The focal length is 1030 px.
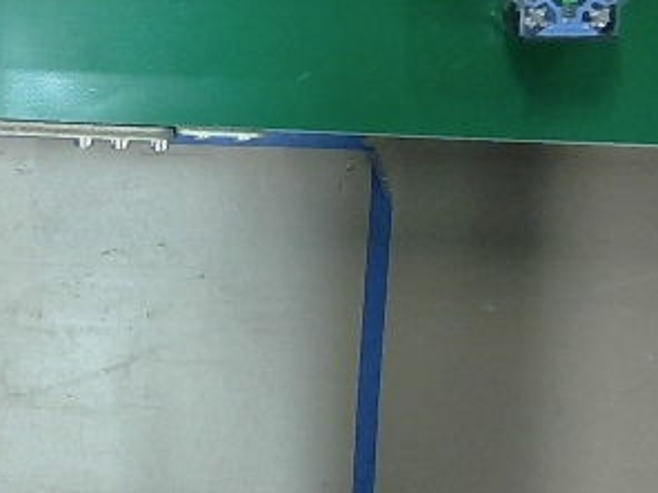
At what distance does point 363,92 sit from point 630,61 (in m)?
0.097

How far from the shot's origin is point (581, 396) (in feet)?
1.583

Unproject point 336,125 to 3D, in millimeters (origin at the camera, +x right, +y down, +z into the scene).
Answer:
(3, -45, 379)

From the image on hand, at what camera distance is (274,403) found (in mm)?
476

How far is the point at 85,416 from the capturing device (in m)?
0.473

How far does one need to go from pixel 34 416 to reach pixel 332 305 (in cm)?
14.7

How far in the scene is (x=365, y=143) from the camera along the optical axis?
45.2 cm

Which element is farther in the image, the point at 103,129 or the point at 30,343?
the point at 30,343

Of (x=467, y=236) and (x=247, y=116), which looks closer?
(x=247, y=116)

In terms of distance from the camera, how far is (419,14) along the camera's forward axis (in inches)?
14.74

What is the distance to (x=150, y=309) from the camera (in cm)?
46.3

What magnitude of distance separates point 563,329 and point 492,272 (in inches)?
1.68

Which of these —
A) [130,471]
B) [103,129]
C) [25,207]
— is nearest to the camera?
[103,129]

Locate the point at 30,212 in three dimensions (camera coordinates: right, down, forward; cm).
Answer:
(-13.3, -1.5, 45.1)

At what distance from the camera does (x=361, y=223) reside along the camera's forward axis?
460 mm

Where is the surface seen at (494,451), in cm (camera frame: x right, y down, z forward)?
(7.6, 9.5, 48.6)

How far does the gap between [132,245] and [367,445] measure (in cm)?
14.3

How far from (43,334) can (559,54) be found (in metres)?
0.254

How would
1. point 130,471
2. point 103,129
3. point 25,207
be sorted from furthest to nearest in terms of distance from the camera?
1. point 130,471
2. point 25,207
3. point 103,129

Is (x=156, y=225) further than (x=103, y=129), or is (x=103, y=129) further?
(x=156, y=225)

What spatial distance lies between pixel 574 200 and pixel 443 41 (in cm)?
12.2

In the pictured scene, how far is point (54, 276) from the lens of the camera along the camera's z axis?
0.458 metres

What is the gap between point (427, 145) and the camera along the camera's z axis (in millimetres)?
454
